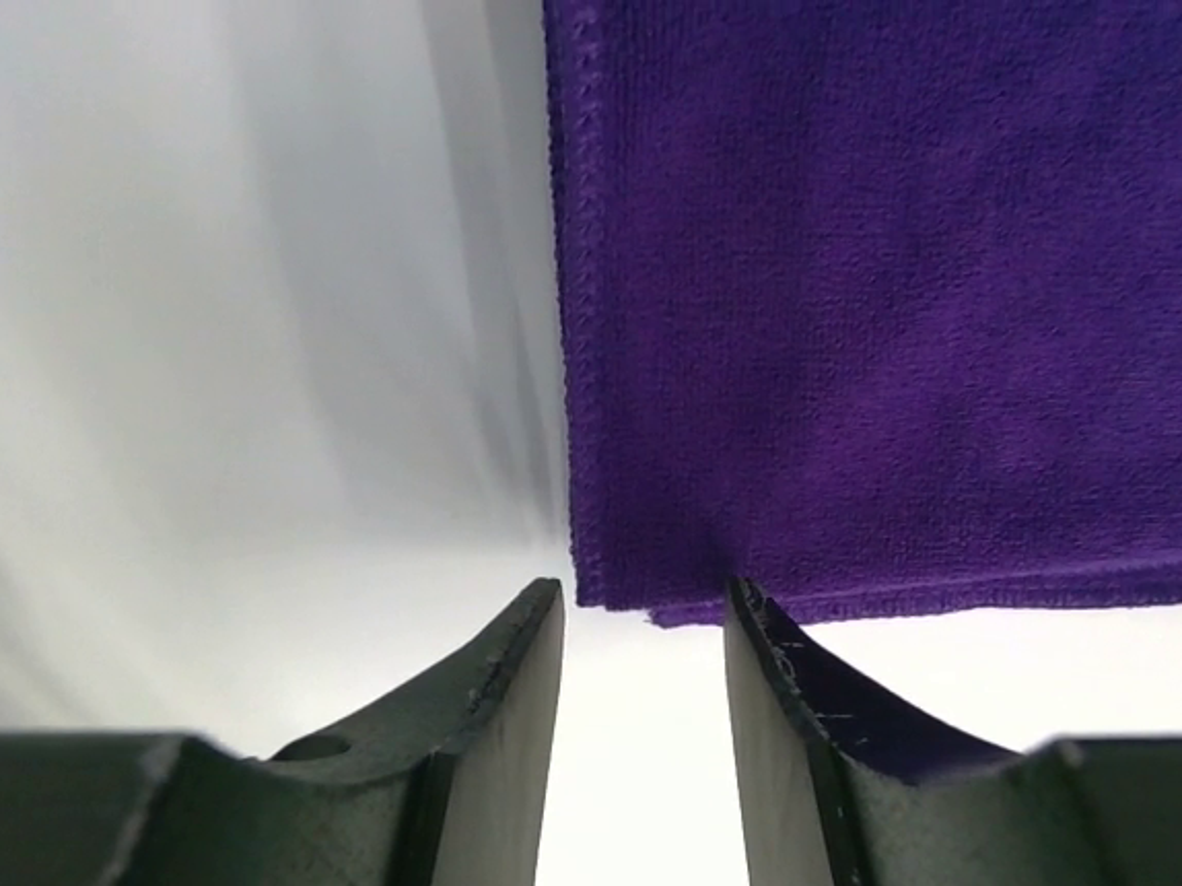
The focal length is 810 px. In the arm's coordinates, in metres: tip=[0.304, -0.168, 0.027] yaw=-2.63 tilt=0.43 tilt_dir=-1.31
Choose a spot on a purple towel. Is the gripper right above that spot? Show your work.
Purple towel: pixel (933, 279)
Going straight down, the gripper lands at: (639, 593)
Error right in the image ≈ 0.047 m
Error up in the image ≈ 0.057 m
Image right, in the arm's axes = (cos(yaw), sin(yaw)) = (cos(-2.63), sin(-2.63)) = (-0.872, -0.490)
Image up, in the arm's axes = (-sin(yaw), cos(yaw)) = (0.490, -0.872)
Move = error right × image right + error up × image up = 0.047 × (-0.872, -0.490) + 0.057 × (0.490, -0.872) = (-0.013, -0.073) m
New position = tip + move = (0.304, -0.168) + (-0.013, -0.073) = (0.291, -0.241) m
Length of the move = √((-0.013)² + (-0.073)²) = 0.074 m
Lined up (within 0.02 m)? 0.074 ≥ 0.02, so no
